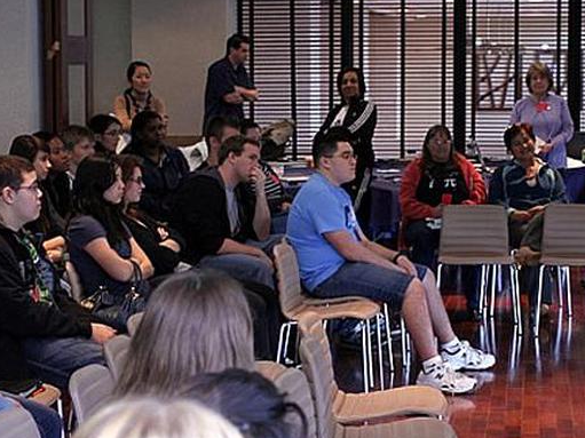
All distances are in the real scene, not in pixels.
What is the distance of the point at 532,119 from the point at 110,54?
742 centimetres

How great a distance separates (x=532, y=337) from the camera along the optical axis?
378 inches

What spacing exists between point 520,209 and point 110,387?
638 cm

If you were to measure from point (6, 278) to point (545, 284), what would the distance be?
17.4 feet

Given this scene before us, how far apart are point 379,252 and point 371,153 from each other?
3.70 metres

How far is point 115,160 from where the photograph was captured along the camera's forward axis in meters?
7.66

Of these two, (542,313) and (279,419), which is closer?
(279,419)

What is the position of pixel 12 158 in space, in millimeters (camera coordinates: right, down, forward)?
(-1132, -245, 6143)

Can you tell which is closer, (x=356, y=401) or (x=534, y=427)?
(x=356, y=401)

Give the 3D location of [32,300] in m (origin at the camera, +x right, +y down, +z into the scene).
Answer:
(-1.04, 0.32, 6.06)

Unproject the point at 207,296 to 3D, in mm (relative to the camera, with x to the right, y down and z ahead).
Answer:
(-205, 188, 3679)

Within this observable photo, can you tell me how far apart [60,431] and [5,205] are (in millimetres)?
1138

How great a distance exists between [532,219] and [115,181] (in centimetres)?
382

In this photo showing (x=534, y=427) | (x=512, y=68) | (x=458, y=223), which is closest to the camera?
(x=534, y=427)

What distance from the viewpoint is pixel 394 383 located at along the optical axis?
8.36m

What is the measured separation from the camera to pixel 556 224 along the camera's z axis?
32.2 ft

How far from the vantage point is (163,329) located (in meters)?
3.65

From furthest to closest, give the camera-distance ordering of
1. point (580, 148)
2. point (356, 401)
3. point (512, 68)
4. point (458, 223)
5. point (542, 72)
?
point (512, 68) → point (580, 148) → point (542, 72) → point (458, 223) → point (356, 401)

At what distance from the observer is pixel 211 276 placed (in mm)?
3795

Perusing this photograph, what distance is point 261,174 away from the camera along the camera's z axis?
9.15m

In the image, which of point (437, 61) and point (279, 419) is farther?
point (437, 61)

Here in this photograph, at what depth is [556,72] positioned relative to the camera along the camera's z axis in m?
17.4

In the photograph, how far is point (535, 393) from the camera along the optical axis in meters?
8.05
